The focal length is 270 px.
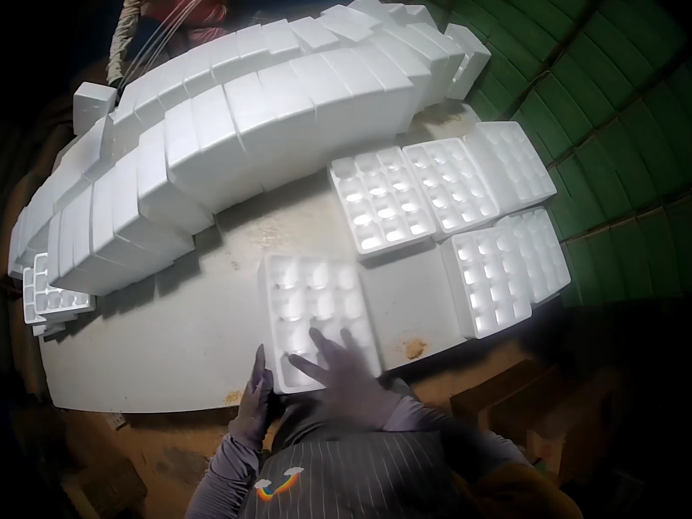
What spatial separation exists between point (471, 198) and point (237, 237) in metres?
0.583

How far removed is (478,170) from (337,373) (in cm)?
58.6

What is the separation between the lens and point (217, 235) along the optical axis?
595 millimetres

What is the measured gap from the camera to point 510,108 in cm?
61.0

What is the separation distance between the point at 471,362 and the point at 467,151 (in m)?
1.276

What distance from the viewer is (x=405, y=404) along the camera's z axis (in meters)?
0.354

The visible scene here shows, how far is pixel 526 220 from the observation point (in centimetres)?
59.9

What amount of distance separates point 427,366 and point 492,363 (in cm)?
49.9

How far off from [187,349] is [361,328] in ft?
1.411

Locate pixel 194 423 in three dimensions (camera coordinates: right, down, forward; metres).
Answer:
(-0.792, 0.833, 1.005)

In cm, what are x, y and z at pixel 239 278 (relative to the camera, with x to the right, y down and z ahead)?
(-25.0, 4.2, 58.4)

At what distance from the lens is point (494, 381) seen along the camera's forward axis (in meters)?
1.232

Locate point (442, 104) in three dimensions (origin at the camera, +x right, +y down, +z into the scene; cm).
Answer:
(31.5, -51.8, 73.1)

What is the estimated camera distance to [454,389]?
4.237ft

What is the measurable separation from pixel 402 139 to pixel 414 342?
0.525 metres

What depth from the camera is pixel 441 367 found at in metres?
1.358

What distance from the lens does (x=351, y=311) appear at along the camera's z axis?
474 mm

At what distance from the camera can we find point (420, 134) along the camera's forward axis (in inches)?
27.68
